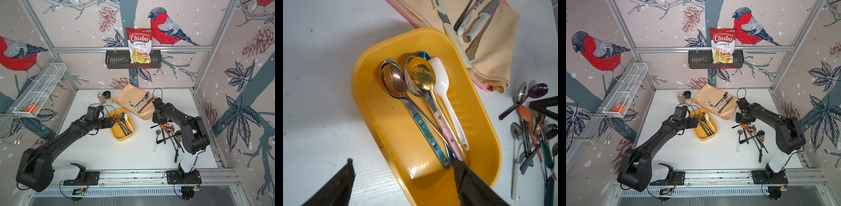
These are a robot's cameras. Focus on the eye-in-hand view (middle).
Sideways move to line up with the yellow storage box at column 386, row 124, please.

Left 0.028 metres

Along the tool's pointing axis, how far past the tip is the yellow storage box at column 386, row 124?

0.092 metres

